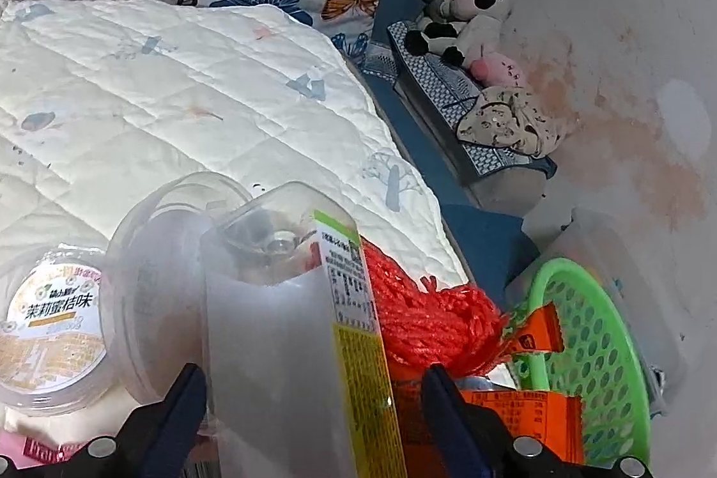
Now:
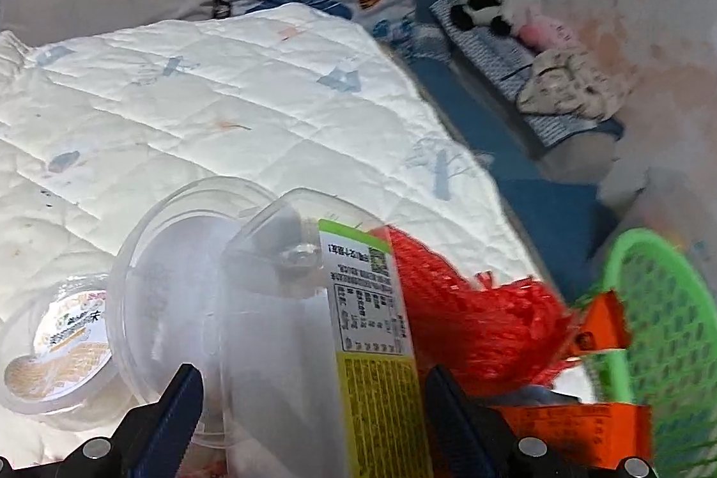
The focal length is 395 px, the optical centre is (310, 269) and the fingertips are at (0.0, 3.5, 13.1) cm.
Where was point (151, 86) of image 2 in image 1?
[129, 61]
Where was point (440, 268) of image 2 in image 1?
[391, 268]
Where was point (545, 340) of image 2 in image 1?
[483, 338]
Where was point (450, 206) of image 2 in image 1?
[399, 217]
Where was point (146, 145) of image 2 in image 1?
[121, 118]
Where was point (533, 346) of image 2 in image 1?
[473, 341]
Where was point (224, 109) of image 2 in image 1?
[199, 96]
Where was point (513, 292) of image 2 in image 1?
[453, 295]
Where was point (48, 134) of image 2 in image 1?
[24, 90]
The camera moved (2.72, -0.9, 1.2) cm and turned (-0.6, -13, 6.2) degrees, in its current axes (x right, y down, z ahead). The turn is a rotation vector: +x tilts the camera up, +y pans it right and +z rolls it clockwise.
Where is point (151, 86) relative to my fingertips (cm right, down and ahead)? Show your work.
Same point in image 1: (129, 61)
Lens distortion: too large to triangulate
Estimated depth ~ 27.0 cm
Right of the camera ~ -12.7 cm
Down from the camera ~ -14.5 cm
Offset = (right, down, depth) - fingertips = (-12.7, -14.5, 27.0) - (0.0, 3.5, 13.1) = (-12.7, -18.0, 13.9) cm
Is that point where the fingertips would close? no
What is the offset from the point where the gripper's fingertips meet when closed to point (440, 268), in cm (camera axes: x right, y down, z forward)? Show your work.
Same point in image 1: (391, 268)
Lens distortion: small
With the camera's turn undone = (391, 268) rotated by (0.6, 13, -6.2) degrees = (490, 249)
Shift in x = 490 - 440 = 50 px
Pixels from centre = 490 - 310 = 180 px
Depth = (focal length * move right - pixels from centre * move ahead) / shift = (395 * 2.72 - 180 * 1.2) / 50 = (1074.4 - 216) / 50 = 858.4 / 50 = 17.2 cm
Right of the camera ~ 5.8 cm
Down from the camera ~ -0.1 cm
Offset = (right, down, depth) - fingertips = (5.8, -0.1, 17.2) - (0.0, 3.5, 13.1) = (5.8, -3.6, 4.1) cm
Is that point where the fingertips would close? no
